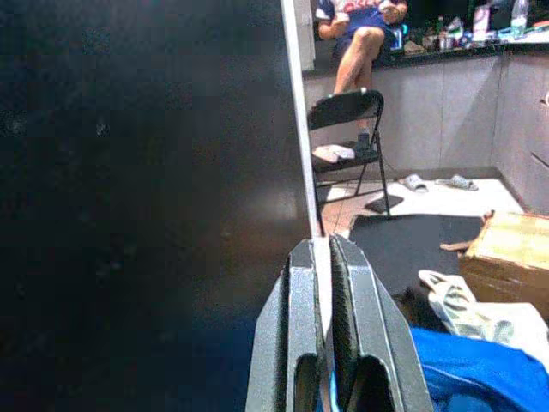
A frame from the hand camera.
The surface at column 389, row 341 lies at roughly 6.9cm from the camera.
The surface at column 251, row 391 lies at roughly 6.5cm from the camera.
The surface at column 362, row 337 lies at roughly 6.9cm from the camera.
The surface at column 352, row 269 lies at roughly 8.3cm from the camera.
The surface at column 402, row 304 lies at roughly 56.5cm from the camera.
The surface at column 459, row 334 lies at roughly 50.0cm from the camera.
